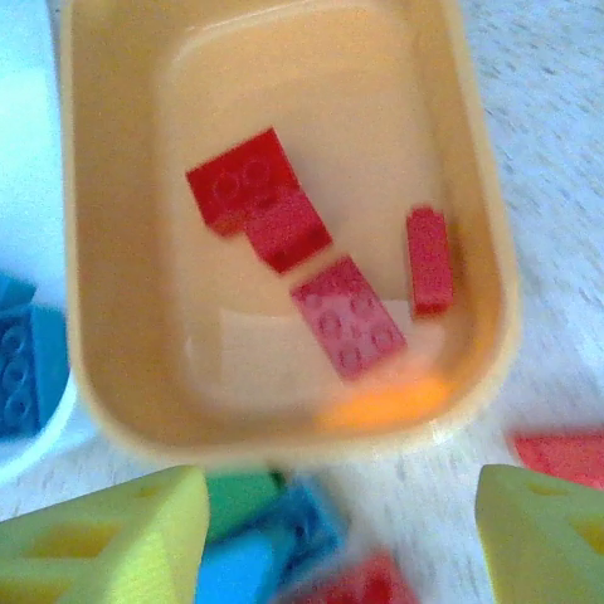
If the frame were rotated by two half-turns, where would the red lego located at x=350, y=321 sit relative to the blue brick located at x=28, y=336, right or left?
Answer: Right
Suppose the blue brick located at x=28, y=336 stays put and the red lego located at x=350, y=321 gets nudged away from it. Seen from the camera, does the red lego located at x=350, y=321 slide left or right?
Answer: Right
